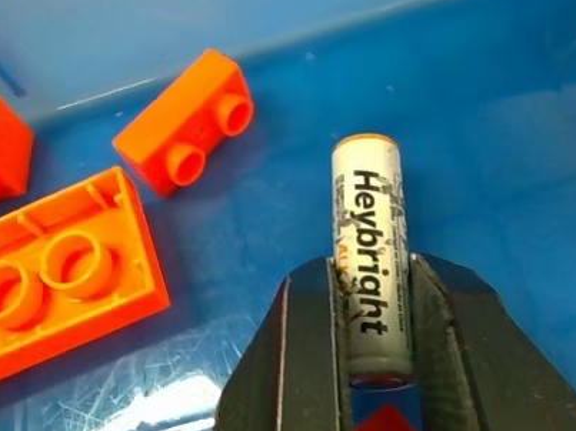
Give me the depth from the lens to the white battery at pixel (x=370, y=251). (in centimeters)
10 cm

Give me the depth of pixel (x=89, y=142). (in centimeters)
15 cm

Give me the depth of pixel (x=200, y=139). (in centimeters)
14 cm

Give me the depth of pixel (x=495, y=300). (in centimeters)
8 cm

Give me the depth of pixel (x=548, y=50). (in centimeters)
14 cm

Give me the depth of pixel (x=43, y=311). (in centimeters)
12 cm

